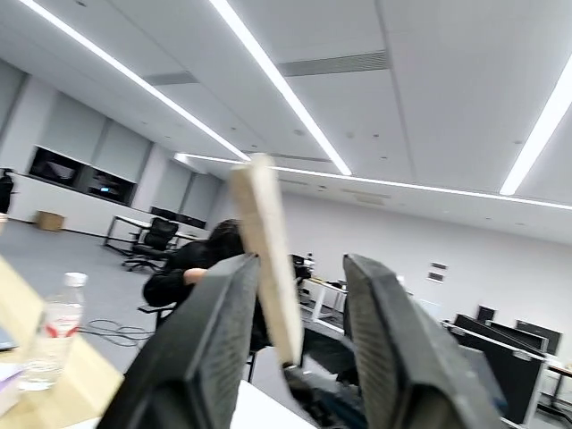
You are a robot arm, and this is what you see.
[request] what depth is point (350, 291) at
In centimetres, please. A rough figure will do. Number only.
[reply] 9
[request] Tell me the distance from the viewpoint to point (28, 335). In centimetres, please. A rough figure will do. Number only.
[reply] 64
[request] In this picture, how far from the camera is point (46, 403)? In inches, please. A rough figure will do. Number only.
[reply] 19
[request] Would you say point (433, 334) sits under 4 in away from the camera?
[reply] yep
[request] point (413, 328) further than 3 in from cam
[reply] nope
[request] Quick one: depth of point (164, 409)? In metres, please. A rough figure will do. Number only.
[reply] 0.05
